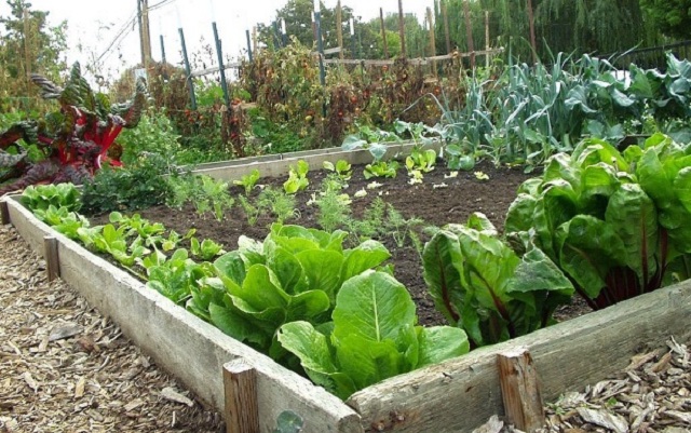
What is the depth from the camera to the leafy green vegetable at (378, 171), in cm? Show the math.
Edges: (362, 171), (398, 168)
Physical span across the line of sight ≈ 26.7 cm
Span in the image = √((398 - 362)² + (171 - 168)²) = 36 px
Focal length ≈ 720 px
Distance from the camera = focal length · physical span / span in the image = 720 · 26.7 / 36 = 534.0 cm
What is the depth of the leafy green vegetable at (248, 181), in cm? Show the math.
Edges: (258, 170), (241, 187)
Physical span across the line of sight ≈ 17.5 cm
Span in the image = √((258 - 241)² + (187 - 170)²) = 24 px
Distance from the camera = focal length · physical span / span in the image = 720 · 17.5 / 24 = 525.0 cm
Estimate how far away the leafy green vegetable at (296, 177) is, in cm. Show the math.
Edges: (303, 160), (290, 195)
Physical span across the line of sight ≈ 26.2 cm
Span in the image = √((303 - 290)² + (195 - 160)²) = 37 px
Distance from the camera = focal length · physical span / span in the image = 720 · 26.2 / 37 = 509.8 cm
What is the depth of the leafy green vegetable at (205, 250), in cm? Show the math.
Edges: (189, 247), (226, 251)
Physical span across the line of sight ≈ 16.8 cm
Span in the image = √((226 - 189)² + (251 - 247)²) = 37 px
Distance from the camera = focal length · physical span / span in the image = 720 · 16.8 / 37 = 326.9 cm
